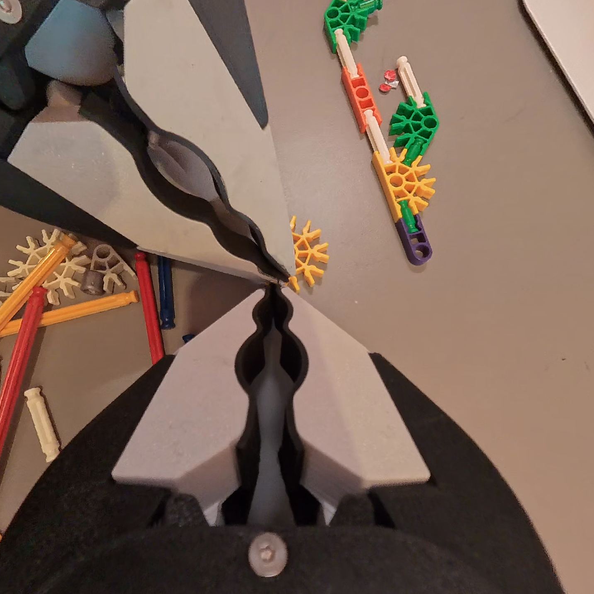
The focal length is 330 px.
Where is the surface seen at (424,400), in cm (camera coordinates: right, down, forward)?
(3.0, 2.6, 8.1)

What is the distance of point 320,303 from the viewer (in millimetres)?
161

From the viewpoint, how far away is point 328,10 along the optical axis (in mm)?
201

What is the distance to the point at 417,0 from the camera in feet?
0.701

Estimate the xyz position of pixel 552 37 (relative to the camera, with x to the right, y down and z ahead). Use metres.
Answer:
(0.135, -0.137, 0.204)

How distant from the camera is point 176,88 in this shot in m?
0.092

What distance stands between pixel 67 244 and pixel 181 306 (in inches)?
2.41

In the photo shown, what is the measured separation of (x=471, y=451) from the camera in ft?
0.229

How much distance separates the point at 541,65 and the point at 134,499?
0.888ft

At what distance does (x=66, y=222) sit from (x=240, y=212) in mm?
55

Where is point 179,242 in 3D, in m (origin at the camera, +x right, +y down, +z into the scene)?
(-0.043, -0.019, 0.118)

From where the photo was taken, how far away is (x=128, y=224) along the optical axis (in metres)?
0.108

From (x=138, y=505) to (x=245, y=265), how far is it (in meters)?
0.093

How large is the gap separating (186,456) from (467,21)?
0.867 ft

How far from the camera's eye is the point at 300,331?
0.341 feet

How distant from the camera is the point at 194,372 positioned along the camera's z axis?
0.279 feet

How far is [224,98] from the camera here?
0.097 m
